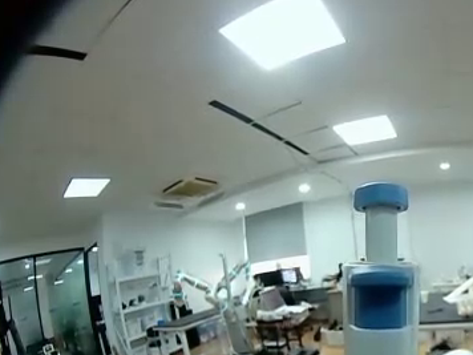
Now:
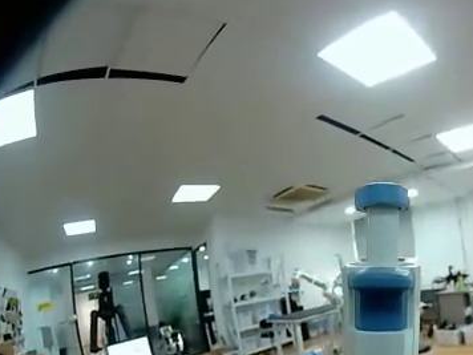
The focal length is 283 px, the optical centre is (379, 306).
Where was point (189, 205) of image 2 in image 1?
[79, 201]
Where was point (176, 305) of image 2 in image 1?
[69, 313]
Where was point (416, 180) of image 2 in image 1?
[309, 174]
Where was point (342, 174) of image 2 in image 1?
[233, 167]
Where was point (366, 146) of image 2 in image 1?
[258, 137]
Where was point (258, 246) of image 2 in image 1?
[146, 246]
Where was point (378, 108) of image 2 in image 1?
[274, 94]
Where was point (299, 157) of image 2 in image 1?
[189, 147]
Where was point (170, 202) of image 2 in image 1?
[62, 198]
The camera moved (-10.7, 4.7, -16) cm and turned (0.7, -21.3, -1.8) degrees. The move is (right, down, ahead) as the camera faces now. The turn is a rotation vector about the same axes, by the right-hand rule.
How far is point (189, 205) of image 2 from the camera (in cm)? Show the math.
Match in image 1: (79, 201)
Lens distortion: too large to triangulate
Estimated depth ≈ 337.4 cm
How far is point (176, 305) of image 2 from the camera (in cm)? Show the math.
Match in image 1: (69, 313)
Lens distortion: too large to triangulate
Estimated depth ≈ 468.6 cm
